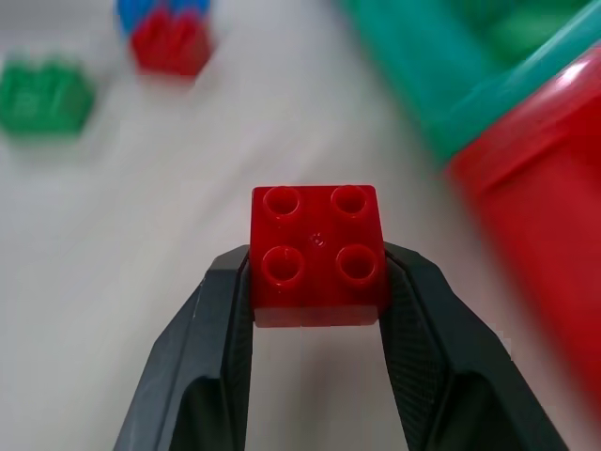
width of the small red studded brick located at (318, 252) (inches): 1.2
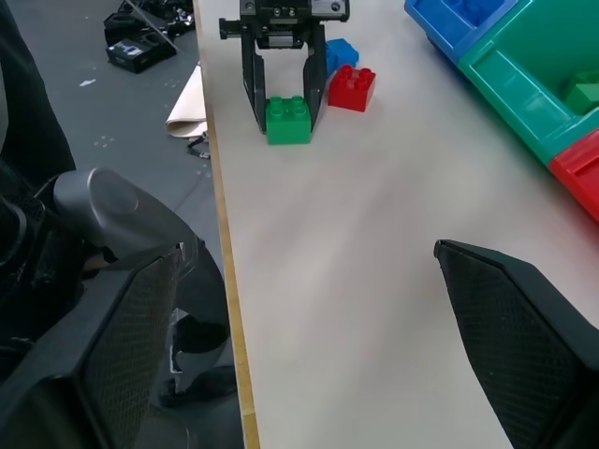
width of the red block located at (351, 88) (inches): 1.3
